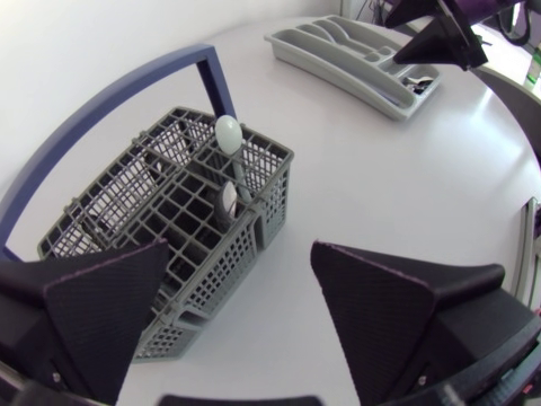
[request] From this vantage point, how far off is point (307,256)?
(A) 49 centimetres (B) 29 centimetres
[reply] B
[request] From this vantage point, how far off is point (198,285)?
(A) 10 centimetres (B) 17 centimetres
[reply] B
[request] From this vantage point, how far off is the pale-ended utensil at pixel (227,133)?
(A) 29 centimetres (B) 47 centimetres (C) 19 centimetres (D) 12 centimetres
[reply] C
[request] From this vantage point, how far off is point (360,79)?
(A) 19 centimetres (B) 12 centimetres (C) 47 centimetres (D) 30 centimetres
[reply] C
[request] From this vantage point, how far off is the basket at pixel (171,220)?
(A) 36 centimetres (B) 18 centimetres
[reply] B
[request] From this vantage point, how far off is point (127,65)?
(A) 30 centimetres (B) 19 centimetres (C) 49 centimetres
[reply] C
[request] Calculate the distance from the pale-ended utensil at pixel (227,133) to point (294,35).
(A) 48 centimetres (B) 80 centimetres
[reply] A
